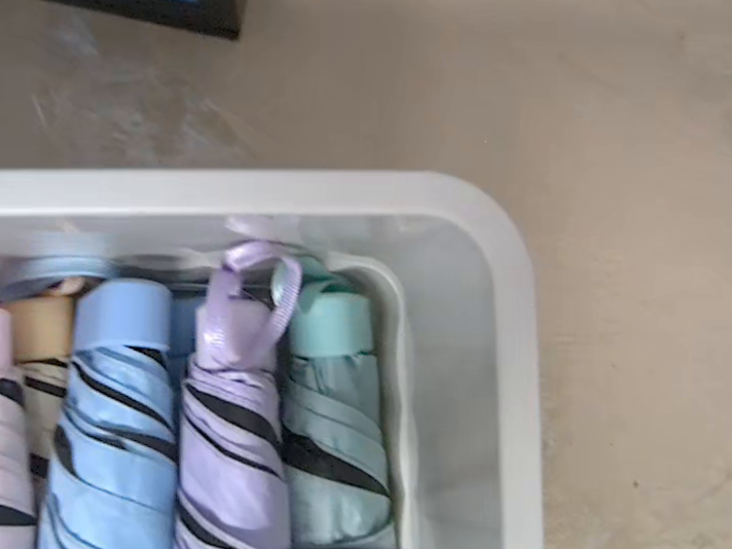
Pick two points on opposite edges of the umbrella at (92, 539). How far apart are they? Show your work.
Physical size: about 4.4 cm
Edge pixels: (41, 535), (169, 546)
Size in pixels = sqrt((169 - 41)^2 + (546 - 535)^2) = 128 px
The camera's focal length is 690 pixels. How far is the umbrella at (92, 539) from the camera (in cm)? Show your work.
Distance from the camera = focal length * physical size / size in pixels = 690 * 4.4 / 128 = 23.7 cm
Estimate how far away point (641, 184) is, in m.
0.35
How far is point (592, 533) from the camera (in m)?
0.34
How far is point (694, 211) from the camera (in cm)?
34.9
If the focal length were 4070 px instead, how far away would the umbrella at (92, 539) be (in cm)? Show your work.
Distance from the camera = focal length * physical size / size in pixels = 4070 * 4.4 / 128 = 139.9 cm
